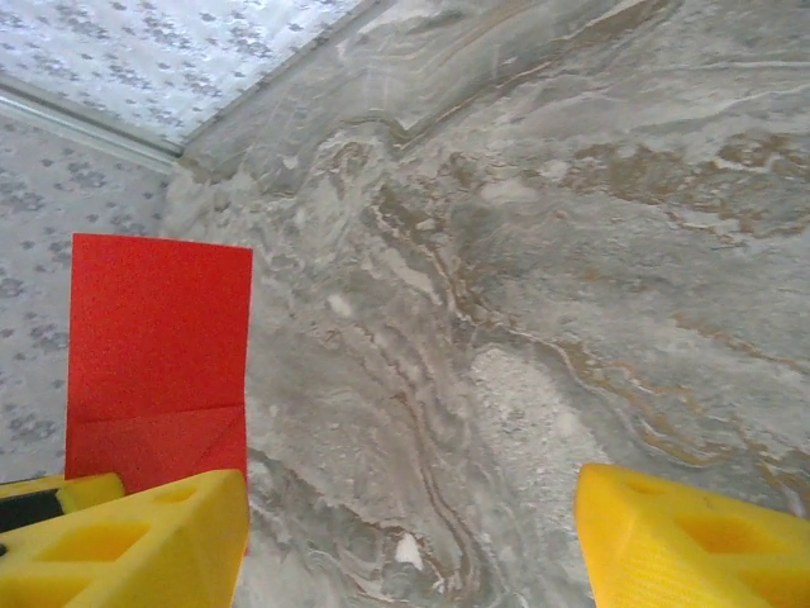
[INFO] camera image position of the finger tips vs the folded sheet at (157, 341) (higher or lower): Lower
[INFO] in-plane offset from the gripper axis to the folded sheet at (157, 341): Left 12 cm / down 5 cm
